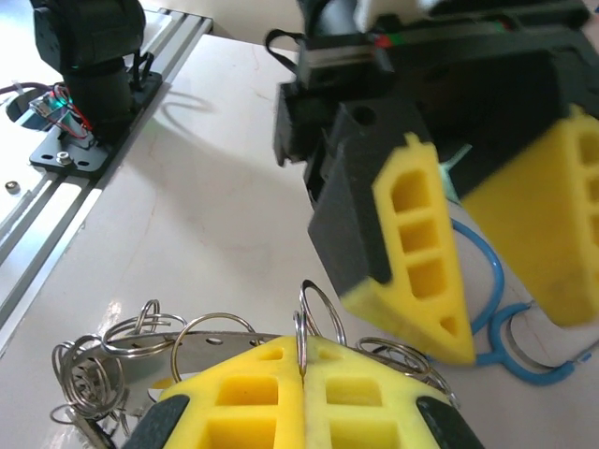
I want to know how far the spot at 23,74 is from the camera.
17.6 in.
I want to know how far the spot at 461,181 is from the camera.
6.0 in.
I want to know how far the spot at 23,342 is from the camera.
10.1 in.
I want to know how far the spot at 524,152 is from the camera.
4.7 in.
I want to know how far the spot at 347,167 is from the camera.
3.7 in.
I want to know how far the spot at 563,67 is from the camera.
4.3 in.
